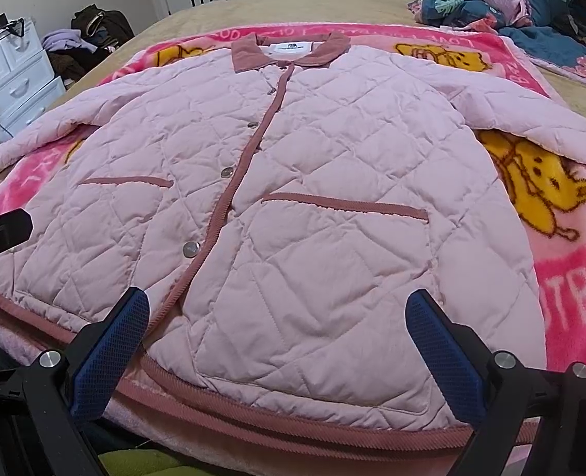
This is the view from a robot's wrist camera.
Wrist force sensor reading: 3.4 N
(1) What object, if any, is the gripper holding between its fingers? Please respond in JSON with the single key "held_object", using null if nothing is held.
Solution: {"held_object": null}
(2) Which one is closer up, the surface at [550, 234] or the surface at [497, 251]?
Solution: The surface at [497, 251]
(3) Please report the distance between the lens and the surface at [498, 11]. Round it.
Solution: 25 inches
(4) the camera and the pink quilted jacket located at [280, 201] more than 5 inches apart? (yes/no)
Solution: Yes
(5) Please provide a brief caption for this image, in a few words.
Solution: Pink quilted jacket laid out flat
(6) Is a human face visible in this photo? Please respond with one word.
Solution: No
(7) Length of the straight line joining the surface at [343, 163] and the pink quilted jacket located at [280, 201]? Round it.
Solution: 3 inches
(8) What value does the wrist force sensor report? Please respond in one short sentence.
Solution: The wrist force sensor reports 3.4 N.
